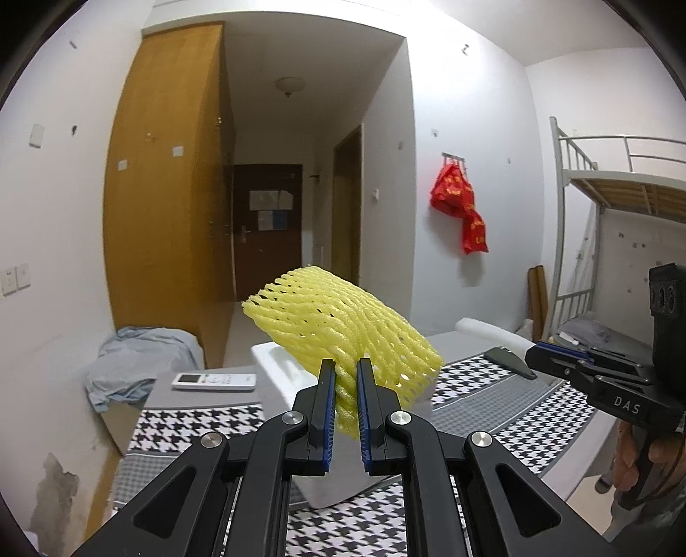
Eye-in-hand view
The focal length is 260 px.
Operator: What distance separates point <457, 115> from the camera, in m? Leave out the unit.
Robot: 1.40
Operator: Where along the depth axis is point <493, 296>, counting from the camera, in m? Leave out the unit.
Robot: 1.89
Operator: camera to point <419, 359> longer than camera to point <441, 216>?
Robot: No.
Operator: How distant is point <441, 216> from point <312, 510>, in m? Leave out the unit.
Robot: 1.65
Operator: What's the range from the camera to point <333, 184>, in m? Leave out the unit.
Robot: 2.82
Operator: does the camera sit more than 0.1 m from point <312, 510>
Robot: Yes.
